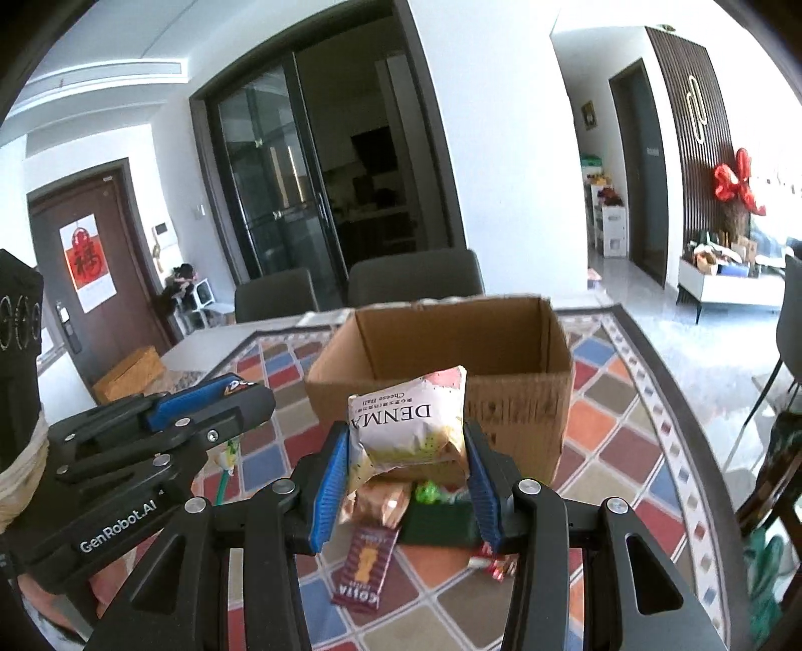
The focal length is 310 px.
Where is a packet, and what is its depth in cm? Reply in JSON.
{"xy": [410, 423], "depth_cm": 10.1}
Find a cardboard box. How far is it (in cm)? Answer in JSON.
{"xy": [511, 346], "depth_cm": 35.1}
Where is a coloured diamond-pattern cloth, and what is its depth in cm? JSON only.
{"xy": [625, 448], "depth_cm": 27.5}
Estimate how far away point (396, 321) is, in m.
0.37
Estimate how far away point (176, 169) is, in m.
1.50
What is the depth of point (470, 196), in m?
1.27
